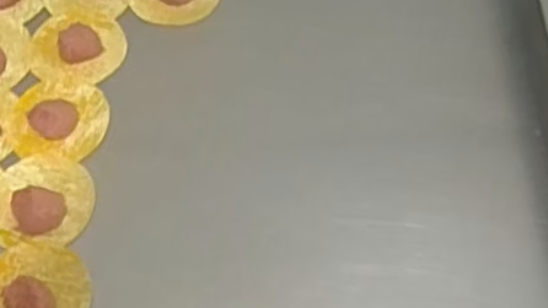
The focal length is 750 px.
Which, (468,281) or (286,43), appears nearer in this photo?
(468,281)

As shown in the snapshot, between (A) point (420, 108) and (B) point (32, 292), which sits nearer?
(B) point (32, 292)

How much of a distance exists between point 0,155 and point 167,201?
0.138m

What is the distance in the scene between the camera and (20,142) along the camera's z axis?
578 millimetres

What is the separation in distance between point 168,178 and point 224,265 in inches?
3.35

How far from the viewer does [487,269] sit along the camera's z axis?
538 millimetres

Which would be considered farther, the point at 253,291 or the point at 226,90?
the point at 226,90

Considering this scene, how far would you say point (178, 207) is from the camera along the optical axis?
56.3 cm

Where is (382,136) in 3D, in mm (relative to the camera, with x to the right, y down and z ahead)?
(87, -14, 609)

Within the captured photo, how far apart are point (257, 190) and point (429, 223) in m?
0.131

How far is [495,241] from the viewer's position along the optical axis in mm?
552

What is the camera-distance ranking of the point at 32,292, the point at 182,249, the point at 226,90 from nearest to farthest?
the point at 32,292 → the point at 182,249 → the point at 226,90

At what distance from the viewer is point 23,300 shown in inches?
19.33

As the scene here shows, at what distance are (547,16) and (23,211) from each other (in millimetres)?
413

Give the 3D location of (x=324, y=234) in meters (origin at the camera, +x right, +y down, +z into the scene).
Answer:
(0.038, 0.060, 0.556)

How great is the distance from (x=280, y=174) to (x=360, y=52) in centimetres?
14.2

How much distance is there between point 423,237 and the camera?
558mm

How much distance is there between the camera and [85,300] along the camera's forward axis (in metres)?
0.516

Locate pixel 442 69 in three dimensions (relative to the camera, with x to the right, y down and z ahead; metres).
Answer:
(0.141, -0.071, 0.642)

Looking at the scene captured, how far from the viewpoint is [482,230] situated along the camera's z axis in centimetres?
55.9

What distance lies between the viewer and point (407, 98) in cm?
62.9

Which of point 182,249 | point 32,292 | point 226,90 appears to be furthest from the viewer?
point 226,90

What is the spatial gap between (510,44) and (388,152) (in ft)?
0.494
